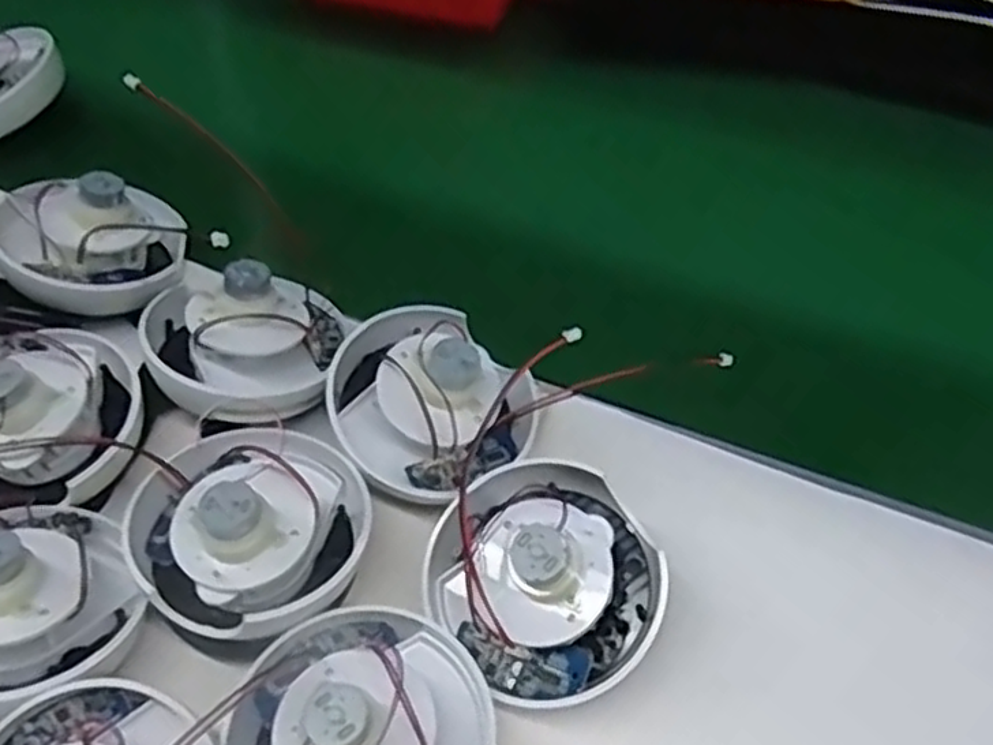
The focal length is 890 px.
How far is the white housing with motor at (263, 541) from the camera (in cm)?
41.3
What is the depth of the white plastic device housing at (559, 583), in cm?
40.3
